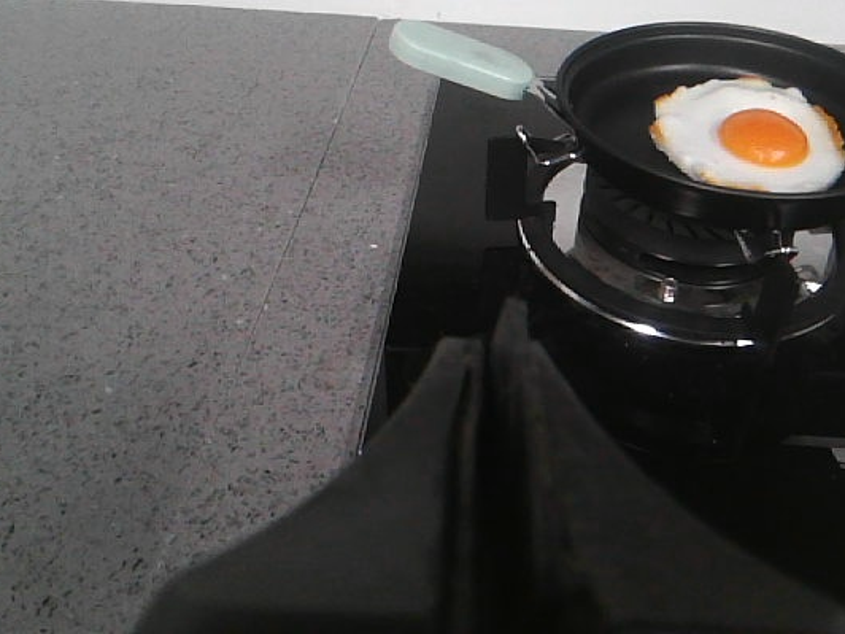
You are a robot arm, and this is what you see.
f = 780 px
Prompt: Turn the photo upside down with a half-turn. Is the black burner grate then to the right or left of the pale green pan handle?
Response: left

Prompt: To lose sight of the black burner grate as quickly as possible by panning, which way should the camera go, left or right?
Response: left

